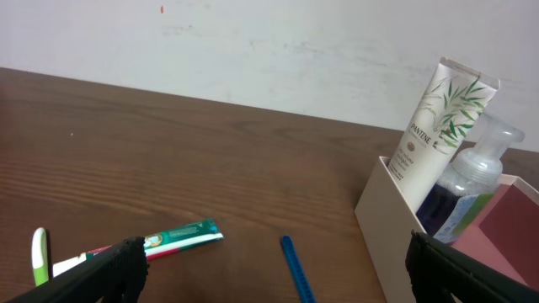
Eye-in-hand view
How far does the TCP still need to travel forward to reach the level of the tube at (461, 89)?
16 cm
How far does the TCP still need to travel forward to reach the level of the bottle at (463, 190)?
16 cm
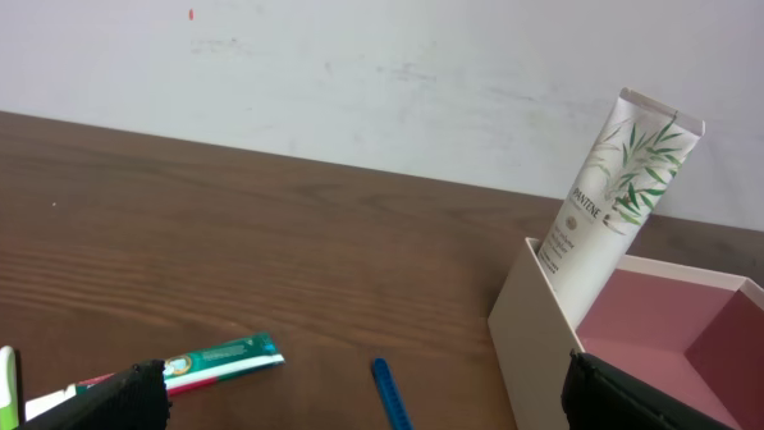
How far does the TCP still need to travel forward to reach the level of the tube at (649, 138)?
16 cm
